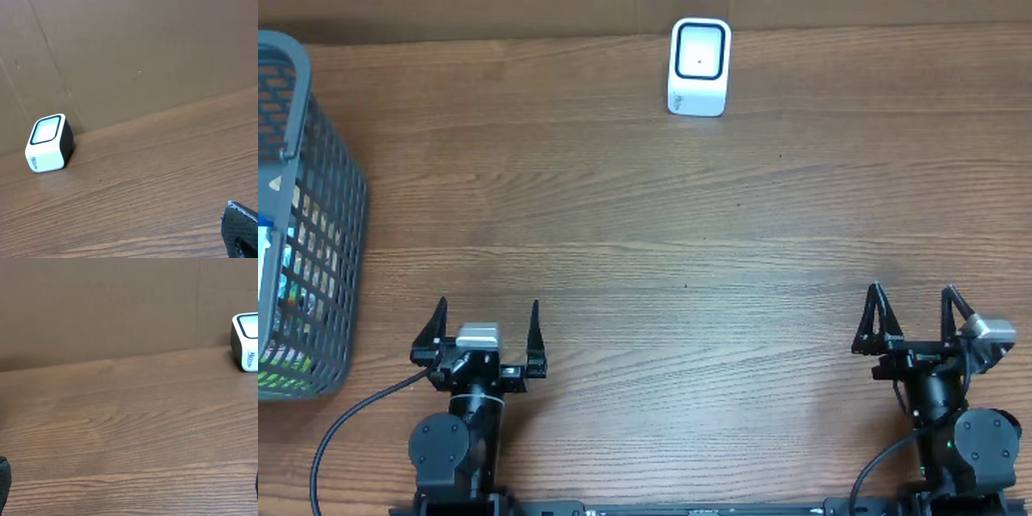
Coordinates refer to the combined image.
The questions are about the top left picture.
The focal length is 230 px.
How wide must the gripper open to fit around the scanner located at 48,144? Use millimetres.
118 mm
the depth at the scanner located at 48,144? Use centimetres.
51.9 cm
